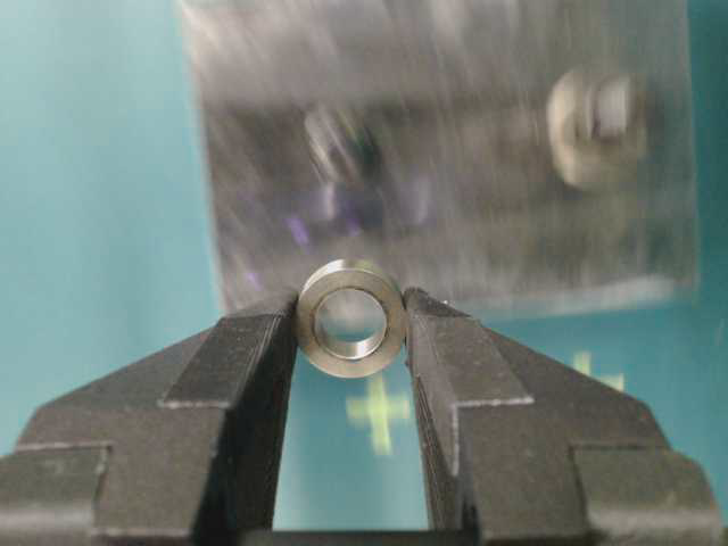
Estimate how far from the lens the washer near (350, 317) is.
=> 24.0 centimetres
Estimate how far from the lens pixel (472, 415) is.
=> 9.1 centimetres
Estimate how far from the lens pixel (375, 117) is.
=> 22.7 centimetres
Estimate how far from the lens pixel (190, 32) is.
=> 24.8 centimetres
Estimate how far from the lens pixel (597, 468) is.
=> 7.9 centimetres
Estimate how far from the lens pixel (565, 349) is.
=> 26.1 centimetres
